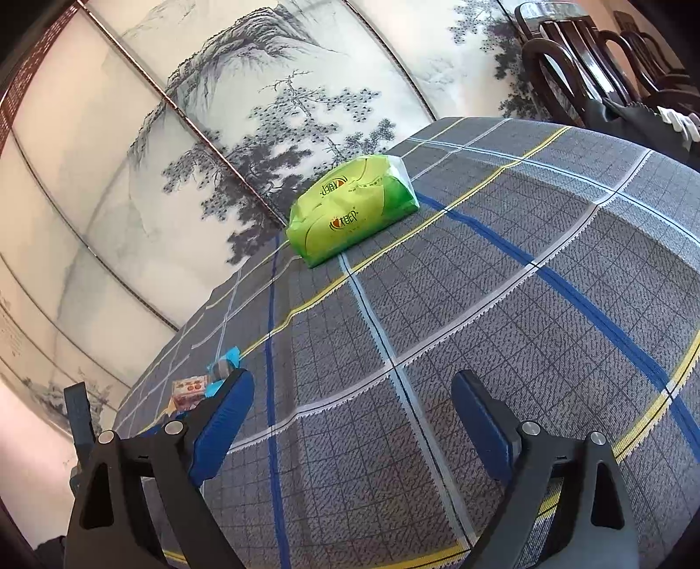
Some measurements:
> Let me know the depth of the spot at pixel (217, 121). In inches, please.
Roughly 18.0 inches
> How far is the spot at pixel (220, 254) located from the spot at pixel (217, 121), in inches?
Roughly 13.5 inches
> Now find how far the spot at pixel (366, 409) is from the spot at pixel (499, 126). In inches, please.
Roughly 14.8 inches
> Work out how far the spot at pixel (545, 174) is from the camera's viewpoint. In inches, please.
Roughly 6.6 inches
> What's the camera depth reading for the spot at pixel (220, 254), in inches?
Roughly 25.2 inches
> distance from camera to the spot at pixel (459, 300), in inches?
Roughly 6.1 inches
